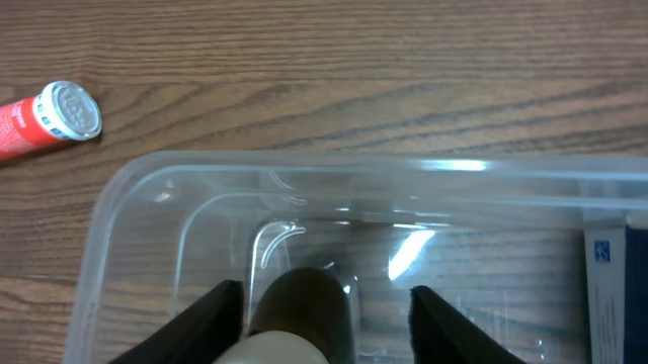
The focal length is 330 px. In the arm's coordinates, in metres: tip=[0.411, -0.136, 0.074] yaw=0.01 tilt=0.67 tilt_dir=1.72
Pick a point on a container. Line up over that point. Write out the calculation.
Container: pixel (462, 225)
Spot straight below the gripper: (339, 278)
Error right in the picture ≈ 0.063 m
Error up in the picture ≈ 0.027 m
Picture right, in the arm's axes = (cos(yaw), sin(yaw)) = (cos(0.01), sin(0.01)) = (1.000, 0.010)
Picture up, in the arm's axes = (-sin(yaw), cos(yaw)) = (-0.010, 1.000)
Move = error right × picture right + error up × picture up = 0.063 × (1.000, 0.010) + 0.027 × (-0.010, 1.000) = (0.063, 0.028) m
New position = tip + move = (0.411, -0.136) + (0.063, 0.028) = (0.474, -0.108) m
Distance to move = √(0.063² + 0.028²) = 0.069 m
Already lined up (within 0.02 m)? 0.069 ≥ 0.02, so no
